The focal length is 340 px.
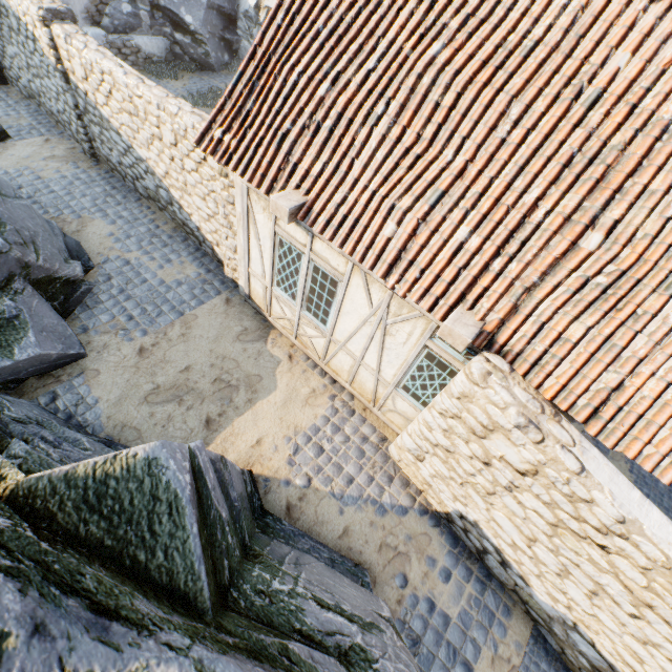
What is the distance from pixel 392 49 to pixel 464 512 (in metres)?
6.74

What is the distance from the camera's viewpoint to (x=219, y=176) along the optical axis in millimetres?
5957

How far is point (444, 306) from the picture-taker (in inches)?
164

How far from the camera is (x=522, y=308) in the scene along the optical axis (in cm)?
395

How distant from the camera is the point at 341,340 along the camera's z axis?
6008 millimetres

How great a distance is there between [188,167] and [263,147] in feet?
8.30

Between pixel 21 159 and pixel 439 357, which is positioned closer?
pixel 439 357

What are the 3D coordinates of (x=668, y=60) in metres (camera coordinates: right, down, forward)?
(3.52, -2.92, 3.56)

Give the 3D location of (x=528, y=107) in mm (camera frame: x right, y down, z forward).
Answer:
(2296, -2721, 4004)

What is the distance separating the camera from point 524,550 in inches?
175

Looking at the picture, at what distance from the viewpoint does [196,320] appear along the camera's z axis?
7.05m

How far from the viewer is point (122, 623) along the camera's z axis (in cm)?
208

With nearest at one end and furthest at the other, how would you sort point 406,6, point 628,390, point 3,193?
point 628,390, point 406,6, point 3,193

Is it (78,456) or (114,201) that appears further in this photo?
(114,201)

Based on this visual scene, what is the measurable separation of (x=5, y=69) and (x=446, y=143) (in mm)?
14713

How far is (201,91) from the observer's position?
1358cm

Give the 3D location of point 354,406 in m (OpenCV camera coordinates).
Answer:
(0.36, 1.39, 6.57)

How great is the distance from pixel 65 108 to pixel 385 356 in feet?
36.4

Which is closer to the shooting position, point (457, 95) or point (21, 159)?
point (457, 95)

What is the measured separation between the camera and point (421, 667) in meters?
4.48

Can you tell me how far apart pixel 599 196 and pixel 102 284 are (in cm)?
860

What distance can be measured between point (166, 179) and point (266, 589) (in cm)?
815

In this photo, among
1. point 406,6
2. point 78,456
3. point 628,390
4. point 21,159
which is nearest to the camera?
point 628,390
